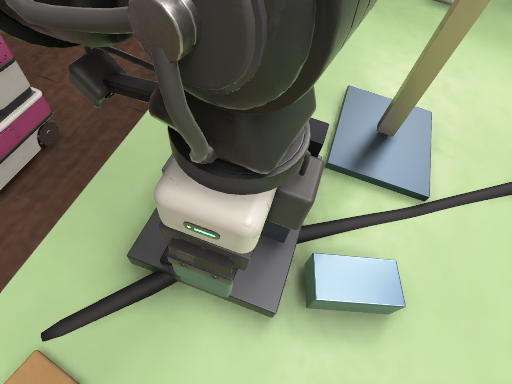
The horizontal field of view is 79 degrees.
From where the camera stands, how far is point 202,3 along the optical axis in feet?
0.22

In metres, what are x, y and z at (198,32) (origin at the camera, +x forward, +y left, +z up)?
(0.072, 0.013, 0.037)

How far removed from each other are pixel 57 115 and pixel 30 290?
1.44m

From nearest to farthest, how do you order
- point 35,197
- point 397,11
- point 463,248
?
point 463,248 → point 397,11 → point 35,197

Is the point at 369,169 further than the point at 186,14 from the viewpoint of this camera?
Yes

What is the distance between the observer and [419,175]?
481 mm

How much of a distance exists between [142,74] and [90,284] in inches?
64.31

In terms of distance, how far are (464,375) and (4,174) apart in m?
1.51

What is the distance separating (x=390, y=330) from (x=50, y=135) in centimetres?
152.1

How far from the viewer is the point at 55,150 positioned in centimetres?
139.3

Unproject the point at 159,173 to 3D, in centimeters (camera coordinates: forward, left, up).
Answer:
(44.4, 13.8, 2.6)

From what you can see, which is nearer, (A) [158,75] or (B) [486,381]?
(A) [158,75]

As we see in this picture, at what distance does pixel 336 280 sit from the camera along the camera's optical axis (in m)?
0.35

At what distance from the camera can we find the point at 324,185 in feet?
1.53

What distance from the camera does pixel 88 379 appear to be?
306 millimetres

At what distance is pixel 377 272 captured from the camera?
0.36 meters

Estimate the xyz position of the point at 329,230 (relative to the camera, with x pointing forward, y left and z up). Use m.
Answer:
(0.419, -0.099, -0.052)

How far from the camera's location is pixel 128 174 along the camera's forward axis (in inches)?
17.19

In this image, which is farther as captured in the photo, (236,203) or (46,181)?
(46,181)

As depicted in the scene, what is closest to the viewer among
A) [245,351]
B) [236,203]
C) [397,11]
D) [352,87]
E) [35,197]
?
[236,203]

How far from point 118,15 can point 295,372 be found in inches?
13.93

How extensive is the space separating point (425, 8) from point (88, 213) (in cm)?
93.4

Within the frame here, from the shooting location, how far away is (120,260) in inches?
14.62
